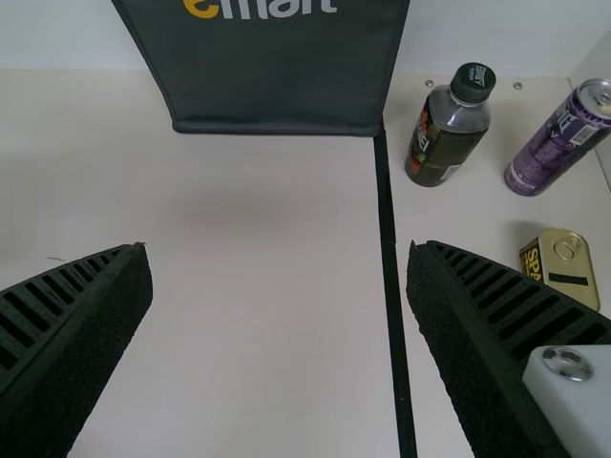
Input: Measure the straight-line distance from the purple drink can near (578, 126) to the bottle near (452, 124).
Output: approximately 12.7 cm
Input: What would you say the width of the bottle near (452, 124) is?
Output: approximately 7.0 cm
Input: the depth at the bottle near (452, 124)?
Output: approximately 39.8 cm
